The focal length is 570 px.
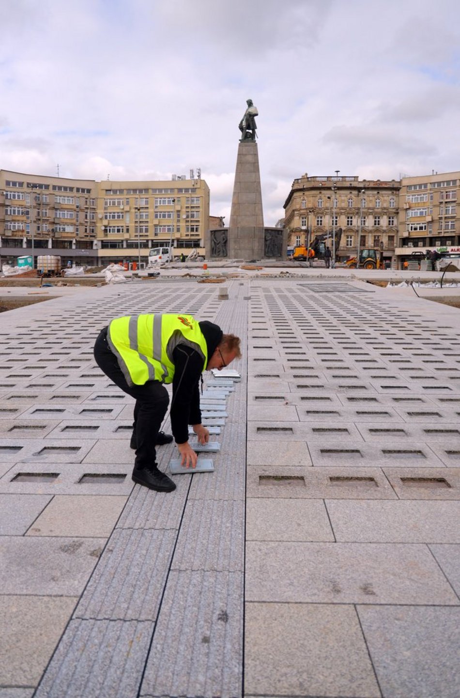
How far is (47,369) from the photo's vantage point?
7.27 meters

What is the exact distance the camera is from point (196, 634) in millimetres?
2258

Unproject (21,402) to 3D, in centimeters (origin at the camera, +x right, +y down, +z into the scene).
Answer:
(-211, 54, 575)

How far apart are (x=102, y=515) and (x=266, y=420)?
215cm

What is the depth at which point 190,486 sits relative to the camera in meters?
3.69

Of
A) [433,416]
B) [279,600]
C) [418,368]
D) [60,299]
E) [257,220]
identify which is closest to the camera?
[279,600]

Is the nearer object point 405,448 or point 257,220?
point 405,448

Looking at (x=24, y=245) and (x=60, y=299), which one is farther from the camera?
(x=24, y=245)

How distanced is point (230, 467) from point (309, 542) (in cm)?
111

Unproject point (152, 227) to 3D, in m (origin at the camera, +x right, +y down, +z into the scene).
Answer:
(-10.63, -16.76, 78.38)

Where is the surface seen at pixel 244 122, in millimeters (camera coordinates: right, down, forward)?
(866, -13270, 33375)

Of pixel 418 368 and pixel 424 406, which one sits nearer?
pixel 424 406

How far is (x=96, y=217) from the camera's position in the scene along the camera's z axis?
79688 millimetres

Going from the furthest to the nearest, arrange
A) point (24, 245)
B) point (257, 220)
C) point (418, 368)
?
point (24, 245), point (257, 220), point (418, 368)

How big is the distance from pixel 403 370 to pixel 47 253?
71.9m

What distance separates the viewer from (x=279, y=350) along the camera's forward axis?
8.53 m

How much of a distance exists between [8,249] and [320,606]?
7680 cm

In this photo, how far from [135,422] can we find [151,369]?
0.78m

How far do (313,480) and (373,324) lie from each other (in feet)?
26.1

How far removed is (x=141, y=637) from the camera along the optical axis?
7.34 ft

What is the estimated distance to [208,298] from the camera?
1591cm

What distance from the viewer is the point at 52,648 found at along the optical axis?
7.13ft

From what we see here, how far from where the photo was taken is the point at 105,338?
144 inches
